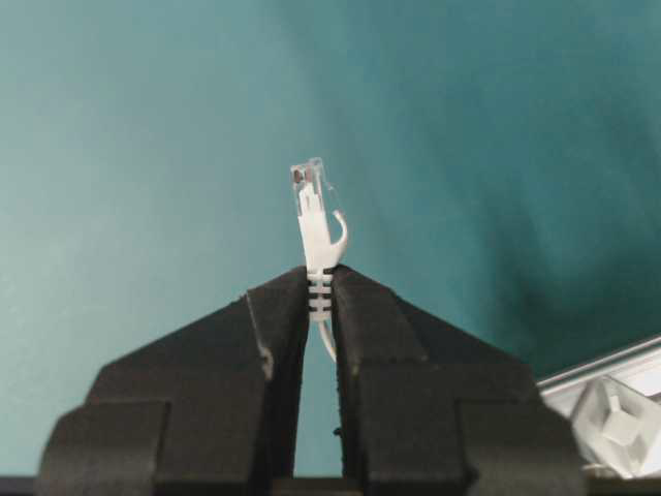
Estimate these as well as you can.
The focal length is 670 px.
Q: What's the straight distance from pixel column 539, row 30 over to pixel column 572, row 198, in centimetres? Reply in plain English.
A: A string stretched from pixel column 539, row 30 to pixel column 572, row 198 would measure 5.8 cm.
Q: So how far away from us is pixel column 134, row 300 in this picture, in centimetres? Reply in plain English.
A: In camera coordinates, pixel column 134, row 300 has a depth of 23.9 cm.
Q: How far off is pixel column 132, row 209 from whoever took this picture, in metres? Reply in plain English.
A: From the viewpoint of this photo, pixel column 132, row 209 is 0.243 m away.
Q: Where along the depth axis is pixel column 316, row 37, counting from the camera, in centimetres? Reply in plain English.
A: From where the picture was taken, pixel column 316, row 37 is about 23.7 cm away.
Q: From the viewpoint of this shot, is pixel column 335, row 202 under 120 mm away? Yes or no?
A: no
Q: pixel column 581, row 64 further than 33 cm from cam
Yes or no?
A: no
